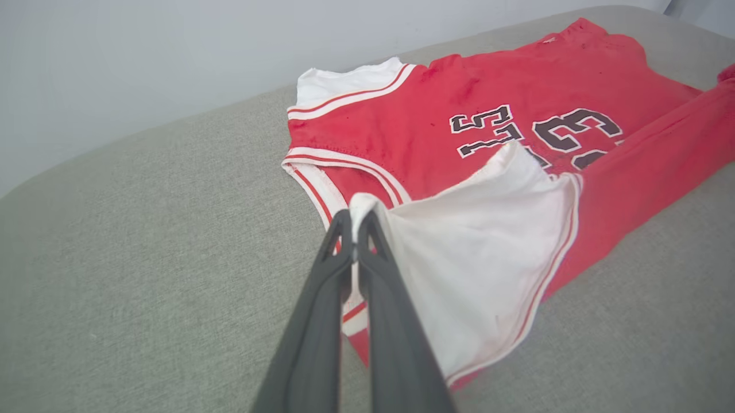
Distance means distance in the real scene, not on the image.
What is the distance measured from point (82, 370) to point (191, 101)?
0.45 metres

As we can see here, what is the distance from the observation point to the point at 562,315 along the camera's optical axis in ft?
0.56

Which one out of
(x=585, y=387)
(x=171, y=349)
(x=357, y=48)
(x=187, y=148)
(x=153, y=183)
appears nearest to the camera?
(x=585, y=387)

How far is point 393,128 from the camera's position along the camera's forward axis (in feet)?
0.90

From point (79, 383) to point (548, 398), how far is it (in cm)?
28.5

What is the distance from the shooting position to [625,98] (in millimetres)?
283

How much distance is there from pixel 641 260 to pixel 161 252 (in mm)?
357

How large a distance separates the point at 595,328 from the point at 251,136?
13.15 inches

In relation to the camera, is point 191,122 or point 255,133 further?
point 191,122

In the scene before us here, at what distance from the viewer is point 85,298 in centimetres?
20.1

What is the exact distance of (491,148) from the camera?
0.25 meters

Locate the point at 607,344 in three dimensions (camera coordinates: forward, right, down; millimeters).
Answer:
(162, 147, 90)

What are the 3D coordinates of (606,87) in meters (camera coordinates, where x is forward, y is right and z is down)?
(0.300, 0.265, -0.120)

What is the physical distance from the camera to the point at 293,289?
19.2 centimetres

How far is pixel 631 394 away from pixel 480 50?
1.273ft

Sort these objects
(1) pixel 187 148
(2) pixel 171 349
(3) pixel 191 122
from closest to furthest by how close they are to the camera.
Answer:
(2) pixel 171 349 → (1) pixel 187 148 → (3) pixel 191 122

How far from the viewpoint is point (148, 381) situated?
0.16 metres

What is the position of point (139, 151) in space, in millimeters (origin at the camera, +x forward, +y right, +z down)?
(322, -265, -53)

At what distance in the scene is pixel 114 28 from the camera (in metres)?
0.38

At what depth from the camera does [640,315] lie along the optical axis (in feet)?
0.56

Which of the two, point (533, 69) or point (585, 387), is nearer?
point (585, 387)

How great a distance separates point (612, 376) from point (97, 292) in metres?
0.35

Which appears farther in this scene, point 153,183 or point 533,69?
point 533,69
